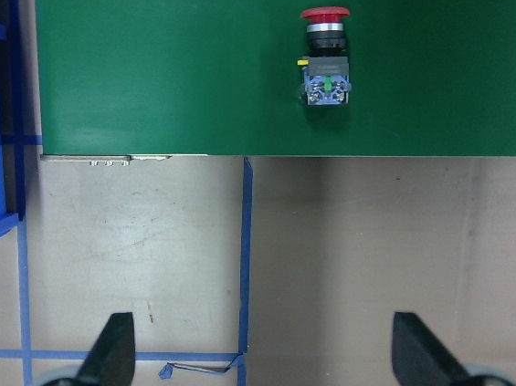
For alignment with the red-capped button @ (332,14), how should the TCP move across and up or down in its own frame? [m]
0.068 right and 0.163 up
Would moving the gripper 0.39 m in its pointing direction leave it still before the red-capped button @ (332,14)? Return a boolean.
false
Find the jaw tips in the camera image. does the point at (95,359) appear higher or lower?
lower
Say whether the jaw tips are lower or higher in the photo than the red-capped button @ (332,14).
lower
